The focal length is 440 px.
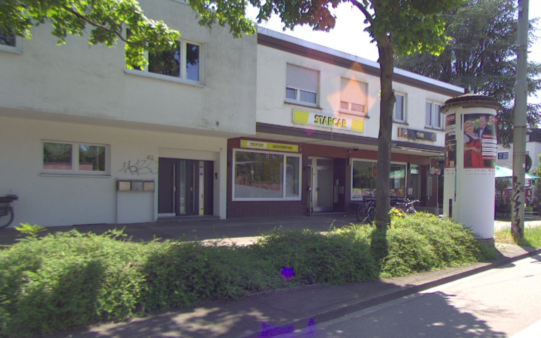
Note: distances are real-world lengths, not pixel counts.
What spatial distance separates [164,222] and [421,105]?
13.7m

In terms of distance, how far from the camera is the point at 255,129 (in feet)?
50.7

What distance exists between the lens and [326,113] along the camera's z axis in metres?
17.6

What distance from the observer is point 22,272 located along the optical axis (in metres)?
4.87

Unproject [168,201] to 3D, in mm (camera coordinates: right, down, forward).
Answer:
(-3692, 1135, 16067)

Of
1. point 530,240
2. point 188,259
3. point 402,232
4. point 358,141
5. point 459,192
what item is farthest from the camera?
point 358,141

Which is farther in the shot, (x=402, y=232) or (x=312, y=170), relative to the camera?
(x=312, y=170)

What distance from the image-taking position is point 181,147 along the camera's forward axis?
1591cm

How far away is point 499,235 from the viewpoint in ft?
44.8

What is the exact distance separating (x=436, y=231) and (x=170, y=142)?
32.2 ft

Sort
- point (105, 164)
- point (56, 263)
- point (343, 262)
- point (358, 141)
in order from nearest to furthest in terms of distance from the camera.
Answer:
point (56, 263) < point (343, 262) < point (105, 164) < point (358, 141)

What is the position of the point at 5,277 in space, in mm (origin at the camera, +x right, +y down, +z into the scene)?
(-2802, 1104, 4735)

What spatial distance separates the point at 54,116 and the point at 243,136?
7.07 metres

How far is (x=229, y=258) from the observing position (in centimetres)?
647

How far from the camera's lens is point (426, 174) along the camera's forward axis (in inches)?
991

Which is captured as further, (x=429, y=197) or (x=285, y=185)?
(x=429, y=197)

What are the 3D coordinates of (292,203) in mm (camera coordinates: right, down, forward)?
(999, 1458, 19099)

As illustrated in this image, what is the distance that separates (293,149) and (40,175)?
9.77 metres

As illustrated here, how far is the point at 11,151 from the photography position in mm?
12879

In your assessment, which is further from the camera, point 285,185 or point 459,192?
point 285,185

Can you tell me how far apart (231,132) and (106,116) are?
423 cm

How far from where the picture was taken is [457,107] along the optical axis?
12067 mm

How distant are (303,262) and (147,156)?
9.58 meters
